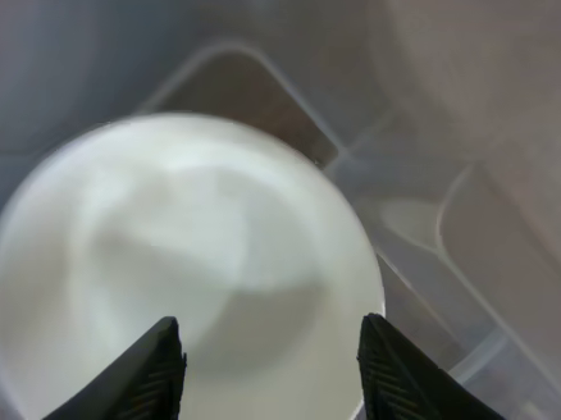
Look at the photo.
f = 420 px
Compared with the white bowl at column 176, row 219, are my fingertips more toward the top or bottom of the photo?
bottom
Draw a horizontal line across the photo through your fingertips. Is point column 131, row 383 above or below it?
below
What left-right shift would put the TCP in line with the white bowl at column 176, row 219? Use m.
0.039 m to the left
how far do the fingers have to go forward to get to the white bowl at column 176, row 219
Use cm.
7.2 cm
